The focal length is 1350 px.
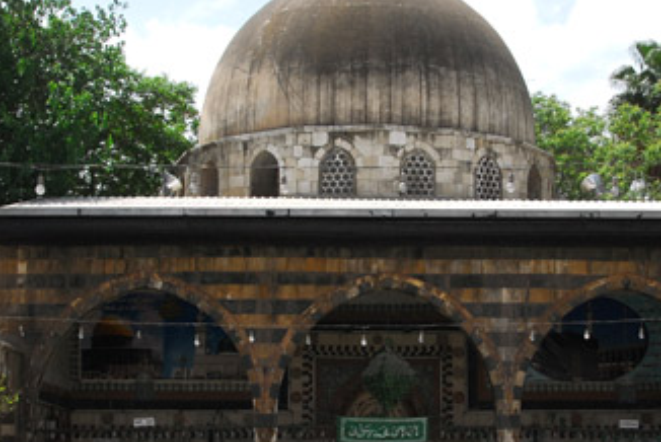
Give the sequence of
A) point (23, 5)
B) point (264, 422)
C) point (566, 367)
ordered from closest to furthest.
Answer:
point (264, 422) → point (566, 367) → point (23, 5)

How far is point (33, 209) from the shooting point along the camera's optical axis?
75.2ft

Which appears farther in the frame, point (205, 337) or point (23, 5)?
point (23, 5)

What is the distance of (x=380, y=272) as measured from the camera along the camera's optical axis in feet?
76.0

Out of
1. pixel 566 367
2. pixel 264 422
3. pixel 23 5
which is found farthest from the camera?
pixel 23 5

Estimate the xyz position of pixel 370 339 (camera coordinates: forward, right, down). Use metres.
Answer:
(26.67, 0.78, 2.35)

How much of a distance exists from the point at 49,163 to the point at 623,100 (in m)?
23.8

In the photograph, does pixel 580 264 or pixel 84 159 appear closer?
pixel 580 264

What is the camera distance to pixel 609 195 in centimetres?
3660

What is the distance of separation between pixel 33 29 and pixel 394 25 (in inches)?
343

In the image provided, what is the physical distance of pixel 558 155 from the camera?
1591 inches

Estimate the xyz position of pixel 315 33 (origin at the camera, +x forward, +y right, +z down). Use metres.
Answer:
(28.57, -0.32, -3.94)

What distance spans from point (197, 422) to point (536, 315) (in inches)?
294

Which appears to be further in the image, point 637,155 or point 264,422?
point 637,155

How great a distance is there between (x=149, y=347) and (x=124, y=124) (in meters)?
10.6

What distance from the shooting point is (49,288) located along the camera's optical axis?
23309 millimetres

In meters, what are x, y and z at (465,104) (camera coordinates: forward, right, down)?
(28.42, 2.84, -2.46)

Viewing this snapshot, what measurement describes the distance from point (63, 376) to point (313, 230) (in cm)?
636

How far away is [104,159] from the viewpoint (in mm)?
32165

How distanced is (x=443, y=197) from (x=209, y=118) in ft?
18.8

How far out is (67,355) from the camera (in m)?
26.2

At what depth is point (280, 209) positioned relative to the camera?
74.9ft

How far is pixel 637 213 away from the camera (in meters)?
22.6
